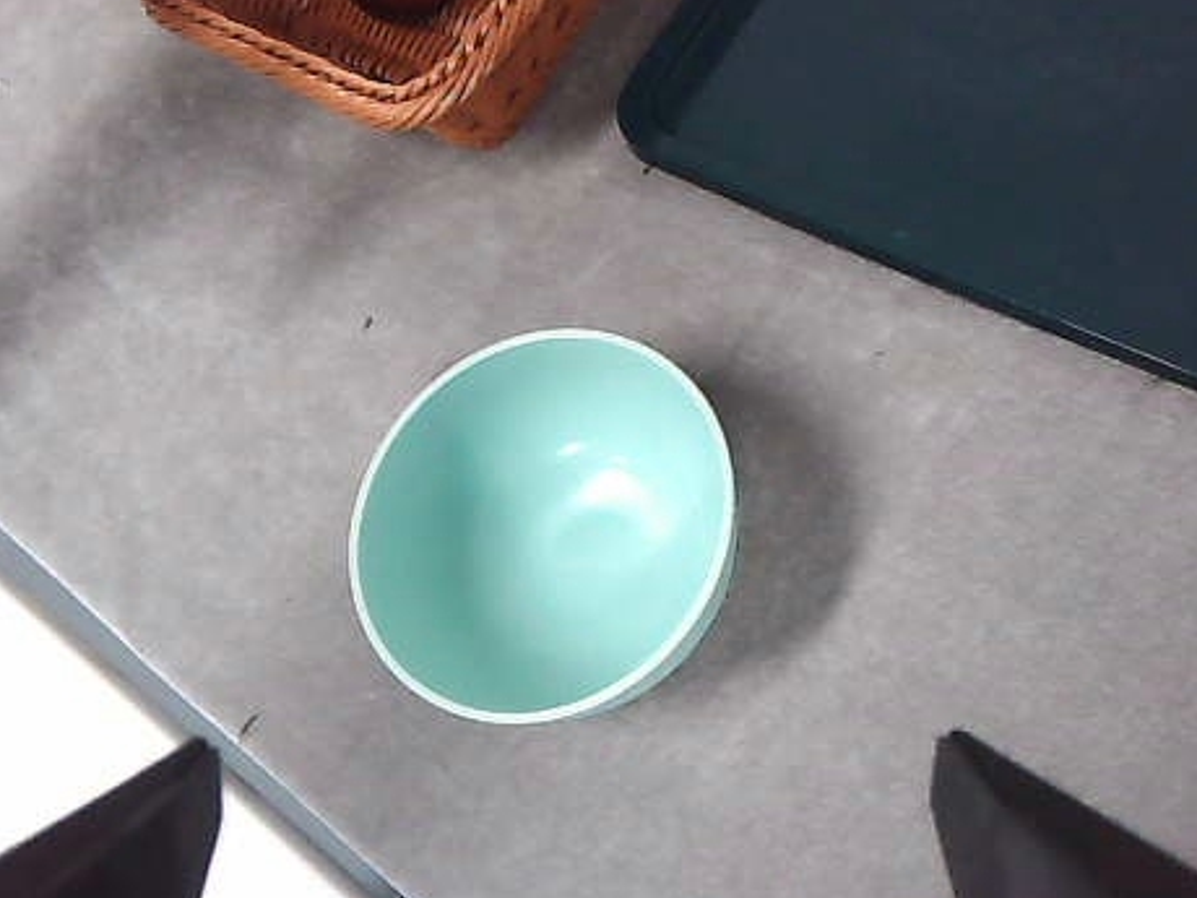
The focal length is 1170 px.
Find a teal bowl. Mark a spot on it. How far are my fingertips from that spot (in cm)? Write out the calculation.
Where the fingertips would meet: at (587, 773), depth ≈ 12.3 cm
Teal bowl: at (542, 540), depth ≈ 39.2 cm
Forward = object depth − fingertip depth = 39.2 − 12.3 = 26.9 cm
Right of the fingertips ≈ -1.3 cm
Down from the fingertips ≈ -1.3 cm
Total distance = √(forward² + right² + down²) = √(26.9² + (-1.3)² + (-1.3)²) = 27.0 cm
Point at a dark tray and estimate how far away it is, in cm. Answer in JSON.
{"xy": [1073, 97], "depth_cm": 37.7}
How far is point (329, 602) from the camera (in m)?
0.42
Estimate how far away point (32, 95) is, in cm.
58.9
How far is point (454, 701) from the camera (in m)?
0.32
